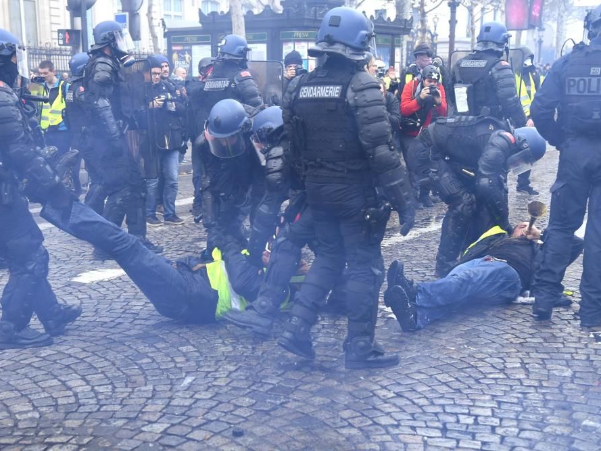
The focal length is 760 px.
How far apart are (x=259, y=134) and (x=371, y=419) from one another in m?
2.28

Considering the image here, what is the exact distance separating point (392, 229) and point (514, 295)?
3.01 metres

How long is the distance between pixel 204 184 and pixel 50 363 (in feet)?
5.67

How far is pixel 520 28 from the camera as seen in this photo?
2042 cm

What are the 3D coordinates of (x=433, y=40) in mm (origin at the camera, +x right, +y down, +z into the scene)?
(5450, -7620, 31427)

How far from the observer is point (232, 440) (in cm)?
356

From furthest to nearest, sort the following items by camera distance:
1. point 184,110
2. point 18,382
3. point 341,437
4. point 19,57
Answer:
point 184,110 > point 19,57 > point 18,382 > point 341,437

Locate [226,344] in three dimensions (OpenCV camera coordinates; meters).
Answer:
(-0.47, 0.76, 4.89)

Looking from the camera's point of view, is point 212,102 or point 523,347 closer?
point 523,347

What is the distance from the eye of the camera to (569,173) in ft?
17.2

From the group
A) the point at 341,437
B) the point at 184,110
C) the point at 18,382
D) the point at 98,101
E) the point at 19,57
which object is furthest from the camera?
the point at 184,110

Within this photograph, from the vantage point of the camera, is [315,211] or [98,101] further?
[98,101]

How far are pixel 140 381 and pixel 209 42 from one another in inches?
654

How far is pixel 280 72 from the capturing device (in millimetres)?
12185

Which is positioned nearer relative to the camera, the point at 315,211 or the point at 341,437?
the point at 341,437

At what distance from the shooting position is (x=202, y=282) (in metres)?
5.16

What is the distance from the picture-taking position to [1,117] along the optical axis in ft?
15.5

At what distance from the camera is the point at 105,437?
3583mm

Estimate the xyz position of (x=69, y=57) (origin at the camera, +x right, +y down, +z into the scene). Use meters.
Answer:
(-6.40, -4.64, 21.07)

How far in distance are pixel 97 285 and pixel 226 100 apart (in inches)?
79.7

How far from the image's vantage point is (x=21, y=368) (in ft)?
14.8

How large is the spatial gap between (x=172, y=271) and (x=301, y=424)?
1.67 meters

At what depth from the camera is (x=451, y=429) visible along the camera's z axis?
145 inches
